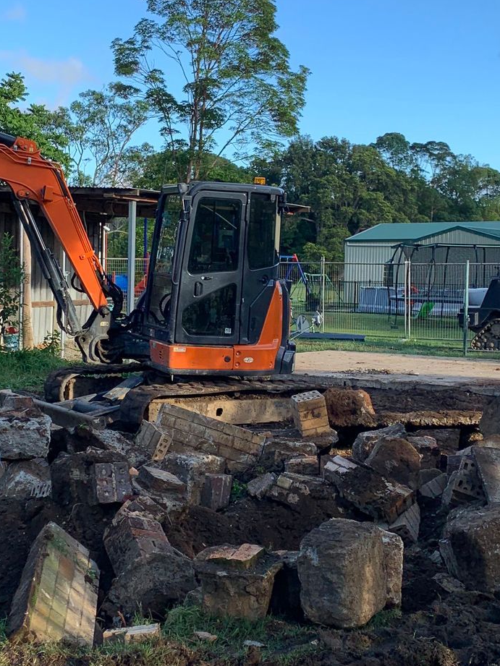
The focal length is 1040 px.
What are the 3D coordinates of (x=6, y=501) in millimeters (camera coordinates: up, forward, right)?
(-1167, 7165, -1690)

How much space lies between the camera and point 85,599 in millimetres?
5754

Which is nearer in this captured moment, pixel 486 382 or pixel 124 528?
pixel 124 528

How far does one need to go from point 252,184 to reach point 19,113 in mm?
16602

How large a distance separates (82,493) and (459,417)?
475cm

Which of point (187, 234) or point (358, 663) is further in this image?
point (187, 234)

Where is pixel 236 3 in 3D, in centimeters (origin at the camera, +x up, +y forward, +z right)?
(941, 2987, -40)

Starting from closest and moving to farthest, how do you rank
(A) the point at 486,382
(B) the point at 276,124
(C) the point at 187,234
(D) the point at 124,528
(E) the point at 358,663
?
(E) the point at 358,663 < (D) the point at 124,528 < (C) the point at 187,234 < (A) the point at 486,382 < (B) the point at 276,124

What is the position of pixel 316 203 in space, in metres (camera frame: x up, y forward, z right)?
(7.75, 62.65, 3.96)

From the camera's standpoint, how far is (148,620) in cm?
589

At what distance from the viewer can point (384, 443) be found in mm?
7994

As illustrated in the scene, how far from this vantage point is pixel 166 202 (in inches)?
480

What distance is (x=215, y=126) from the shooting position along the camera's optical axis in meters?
31.0

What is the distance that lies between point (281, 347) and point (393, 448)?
15.4 feet

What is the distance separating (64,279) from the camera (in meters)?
17.8

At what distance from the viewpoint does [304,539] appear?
599 centimetres

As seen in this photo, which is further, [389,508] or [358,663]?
[389,508]

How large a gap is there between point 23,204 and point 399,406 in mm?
6083

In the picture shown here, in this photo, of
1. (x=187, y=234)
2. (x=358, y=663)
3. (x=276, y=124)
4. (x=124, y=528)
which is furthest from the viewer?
(x=276, y=124)

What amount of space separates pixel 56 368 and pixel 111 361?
13.4 feet

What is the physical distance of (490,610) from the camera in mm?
6027

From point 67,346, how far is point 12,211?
114 inches

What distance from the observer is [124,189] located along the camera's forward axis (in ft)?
60.2
